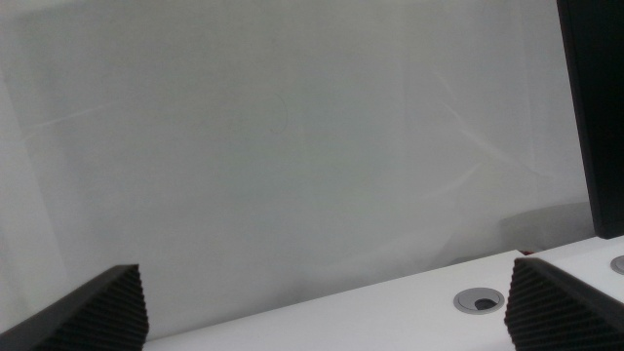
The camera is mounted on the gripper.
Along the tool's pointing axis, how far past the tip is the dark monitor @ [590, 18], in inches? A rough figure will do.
Approximately 13 inches.
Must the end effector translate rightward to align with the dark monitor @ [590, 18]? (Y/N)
Y.
